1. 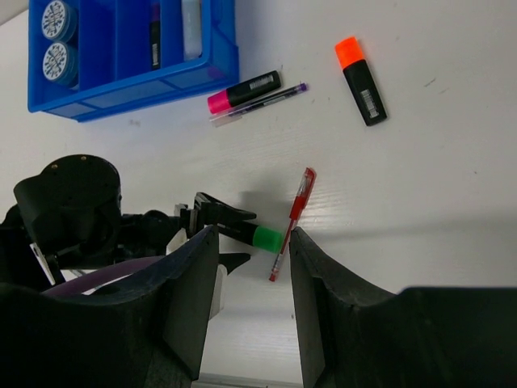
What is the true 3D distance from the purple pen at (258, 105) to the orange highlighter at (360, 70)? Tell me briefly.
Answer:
Close to 13.4 cm.
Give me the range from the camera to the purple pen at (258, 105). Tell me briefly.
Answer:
Around 41.9 cm.
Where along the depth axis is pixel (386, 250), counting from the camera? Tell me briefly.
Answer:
Roughly 35.2 cm.
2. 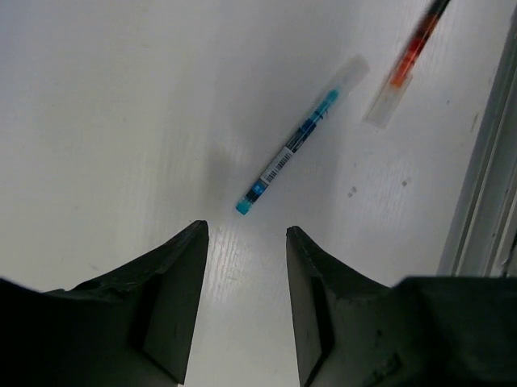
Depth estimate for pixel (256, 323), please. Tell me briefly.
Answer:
Close to 25.9 cm.
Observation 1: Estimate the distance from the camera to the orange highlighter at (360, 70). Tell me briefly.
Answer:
Approximately 35.7 cm.
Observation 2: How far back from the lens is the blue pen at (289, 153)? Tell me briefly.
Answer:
Close to 23.2 cm.
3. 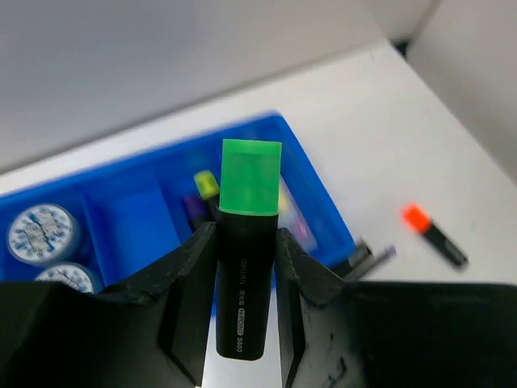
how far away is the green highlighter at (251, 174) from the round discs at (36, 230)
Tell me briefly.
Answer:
Approximately 29.5 cm.
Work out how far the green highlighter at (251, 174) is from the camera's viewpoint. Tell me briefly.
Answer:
It's 13.3 cm away.
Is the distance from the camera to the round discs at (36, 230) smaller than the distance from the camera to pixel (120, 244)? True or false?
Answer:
true
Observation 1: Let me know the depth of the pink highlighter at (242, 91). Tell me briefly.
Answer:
It's 41.9 cm away.
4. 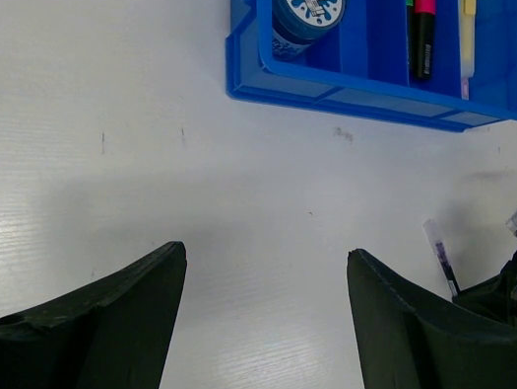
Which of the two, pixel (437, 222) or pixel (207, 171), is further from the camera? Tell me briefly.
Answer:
My answer is pixel (437, 222).
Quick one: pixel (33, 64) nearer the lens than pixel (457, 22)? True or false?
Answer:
true
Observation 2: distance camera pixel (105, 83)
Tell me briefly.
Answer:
It's 23.0 cm away.
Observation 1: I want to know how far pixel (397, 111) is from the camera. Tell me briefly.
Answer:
Roughly 35.4 cm from the viewpoint.
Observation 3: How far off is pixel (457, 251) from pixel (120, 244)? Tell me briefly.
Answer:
It's about 44.7 cm.
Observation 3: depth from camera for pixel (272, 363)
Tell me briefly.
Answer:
Roughly 36.3 cm from the viewpoint.
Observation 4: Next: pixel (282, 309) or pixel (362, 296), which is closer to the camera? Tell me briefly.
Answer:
Looks like pixel (362, 296).
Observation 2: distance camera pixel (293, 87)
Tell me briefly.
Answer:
It's 23.1 cm away.
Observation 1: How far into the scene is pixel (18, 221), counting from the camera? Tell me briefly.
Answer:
About 28.1 cm from the camera.
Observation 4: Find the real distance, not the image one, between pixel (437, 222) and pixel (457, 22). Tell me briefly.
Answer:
My estimate is 23.2 cm.
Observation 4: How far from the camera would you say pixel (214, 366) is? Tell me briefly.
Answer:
Estimated at 33.8 cm.
